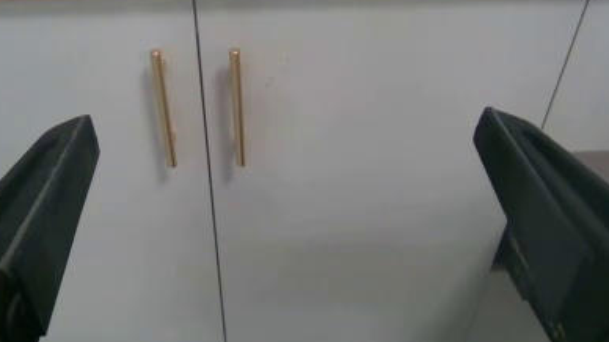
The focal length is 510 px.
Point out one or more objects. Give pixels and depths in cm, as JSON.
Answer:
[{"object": "cabinet doors", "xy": [198, 162], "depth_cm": 60.0}]

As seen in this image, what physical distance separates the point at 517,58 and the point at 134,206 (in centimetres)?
47.9

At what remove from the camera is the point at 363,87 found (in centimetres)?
56.1

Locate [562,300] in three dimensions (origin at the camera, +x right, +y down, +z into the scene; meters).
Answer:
(0.046, 0.023, 0.097)

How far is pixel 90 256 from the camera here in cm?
68.0

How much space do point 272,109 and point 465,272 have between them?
1.344 feet

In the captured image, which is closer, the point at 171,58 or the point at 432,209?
the point at 171,58

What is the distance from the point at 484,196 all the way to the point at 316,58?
1.003 feet

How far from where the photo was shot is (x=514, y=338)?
0.90m

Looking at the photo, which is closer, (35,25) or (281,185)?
(35,25)

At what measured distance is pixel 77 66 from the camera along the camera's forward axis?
50.4 centimetres

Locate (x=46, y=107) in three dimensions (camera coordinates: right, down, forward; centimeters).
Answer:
(-28.6, -7.0, 53.0)

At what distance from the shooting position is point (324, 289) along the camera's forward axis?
0.77 m

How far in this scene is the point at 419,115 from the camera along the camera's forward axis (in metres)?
0.59

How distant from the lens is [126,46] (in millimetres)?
496

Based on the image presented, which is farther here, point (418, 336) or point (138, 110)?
point (418, 336)

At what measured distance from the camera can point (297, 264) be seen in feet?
2.40

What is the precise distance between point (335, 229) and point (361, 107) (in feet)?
0.63
